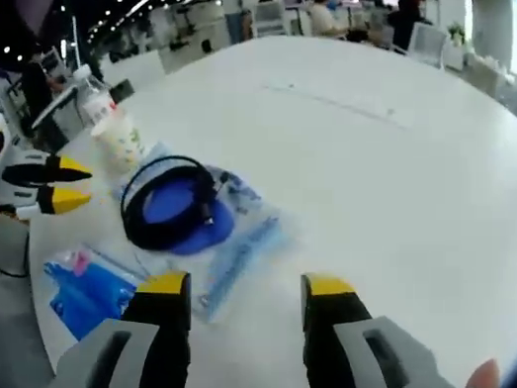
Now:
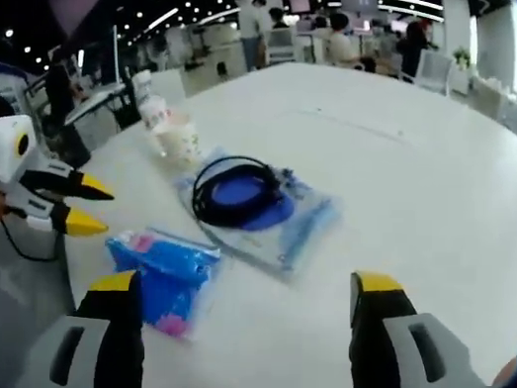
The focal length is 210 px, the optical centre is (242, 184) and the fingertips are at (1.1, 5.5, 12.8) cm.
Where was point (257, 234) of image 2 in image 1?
[185, 260]
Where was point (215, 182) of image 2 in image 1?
[150, 189]
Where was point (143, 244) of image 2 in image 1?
[81, 265]
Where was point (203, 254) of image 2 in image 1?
[126, 285]
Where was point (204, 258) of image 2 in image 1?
[126, 290]
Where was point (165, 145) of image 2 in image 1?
[102, 147]
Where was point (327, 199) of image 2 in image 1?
[275, 216]
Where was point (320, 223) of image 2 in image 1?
[259, 252]
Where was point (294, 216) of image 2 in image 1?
[231, 236]
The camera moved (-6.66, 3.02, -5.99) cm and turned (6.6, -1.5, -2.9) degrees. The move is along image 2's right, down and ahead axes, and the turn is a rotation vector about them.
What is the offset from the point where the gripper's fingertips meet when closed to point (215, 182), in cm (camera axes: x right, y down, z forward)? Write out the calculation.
In image 1: (150, 189)
Lens distortion: too large to triangulate
Depth by eye ≈ 28.7 cm
Right of the camera = (x - centre x) * depth / focal length = (215 - 242) * 28.7 / 210 = -3.7 cm
Down from the camera = (y - centre y) * depth / focal length = (182 - 184) * 28.7 / 210 = -0.3 cm
Offset = (right, down, depth) - fingertips = (-3.7, -0.3, 28.7) - (1.1, 5.5, 12.8) = (-4.8, -5.8, 15.9) cm
Would the fingertips close on that exact spot? no
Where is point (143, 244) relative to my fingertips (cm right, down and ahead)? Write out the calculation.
In image 1: (81, 265)
Lens distortion: too large to triangulate
Depth by eye ≈ 23.1 cm
Right of the camera ≈ -12.2 cm
Down from the camera ≈ 7.4 cm
Offset = (right, down, depth) - fingertips = (-12.2, 7.4, 23.1) - (1.1, 5.5, 12.8) = (-13.3, 1.9, 10.3) cm
Would the fingertips close on that exact spot? no
